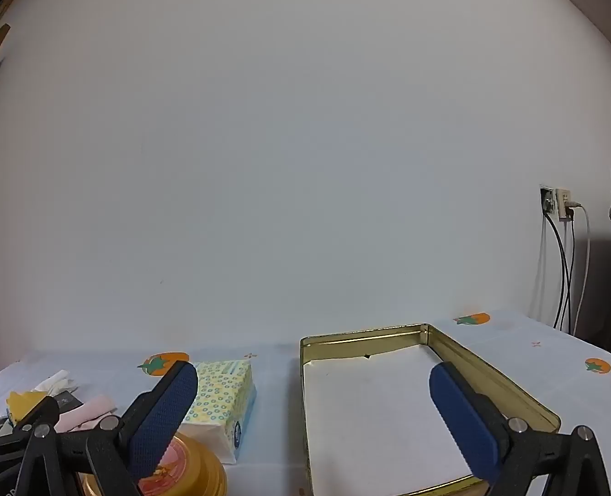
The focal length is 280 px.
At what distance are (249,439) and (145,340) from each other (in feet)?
1.143

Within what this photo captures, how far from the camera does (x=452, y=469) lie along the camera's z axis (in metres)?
0.142

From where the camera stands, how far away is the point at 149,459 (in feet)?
0.180

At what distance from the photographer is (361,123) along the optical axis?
47.1 centimetres

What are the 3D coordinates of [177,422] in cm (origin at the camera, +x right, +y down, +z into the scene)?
(-4.5, 5.8, 7.5)

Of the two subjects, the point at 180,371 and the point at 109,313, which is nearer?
the point at 180,371

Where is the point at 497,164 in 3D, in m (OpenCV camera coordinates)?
(0.431, -0.206, 0.510)

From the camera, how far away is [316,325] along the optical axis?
49.0 centimetres

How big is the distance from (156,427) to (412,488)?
0.183 metres

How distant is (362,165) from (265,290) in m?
0.278

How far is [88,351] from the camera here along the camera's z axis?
17.61 inches

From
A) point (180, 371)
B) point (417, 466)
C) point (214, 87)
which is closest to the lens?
point (180, 371)

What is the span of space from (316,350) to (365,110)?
1.385ft

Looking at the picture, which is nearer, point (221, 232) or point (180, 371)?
point (180, 371)

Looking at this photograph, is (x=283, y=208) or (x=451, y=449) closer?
(x=451, y=449)

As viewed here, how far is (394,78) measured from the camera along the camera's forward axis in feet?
1.541

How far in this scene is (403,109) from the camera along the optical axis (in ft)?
1.564

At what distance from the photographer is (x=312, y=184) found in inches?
18.57

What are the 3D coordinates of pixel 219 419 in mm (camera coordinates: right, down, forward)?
(-72, 137, 190)

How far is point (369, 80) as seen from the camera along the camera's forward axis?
465 millimetres

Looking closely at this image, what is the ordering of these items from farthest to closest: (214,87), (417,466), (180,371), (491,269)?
(491,269), (214,87), (417,466), (180,371)

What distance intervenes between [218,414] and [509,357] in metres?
0.394
